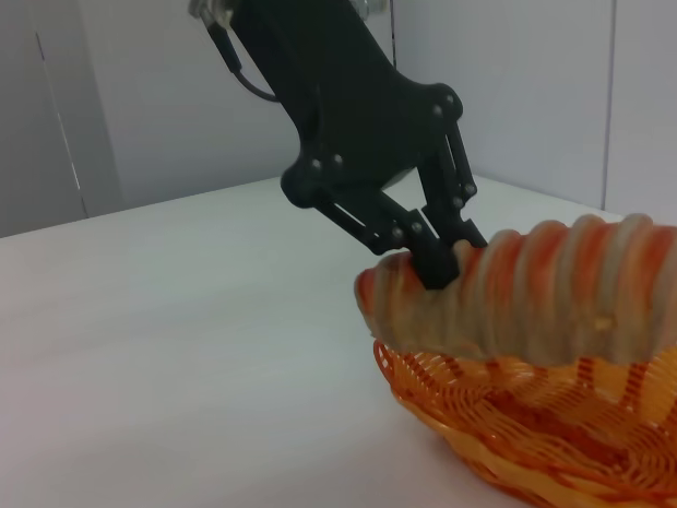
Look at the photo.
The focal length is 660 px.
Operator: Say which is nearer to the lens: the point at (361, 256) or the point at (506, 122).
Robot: the point at (361, 256)
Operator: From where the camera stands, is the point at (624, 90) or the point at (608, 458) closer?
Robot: the point at (608, 458)
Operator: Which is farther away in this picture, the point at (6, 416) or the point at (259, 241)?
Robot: the point at (259, 241)
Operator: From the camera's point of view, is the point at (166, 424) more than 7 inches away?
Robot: yes
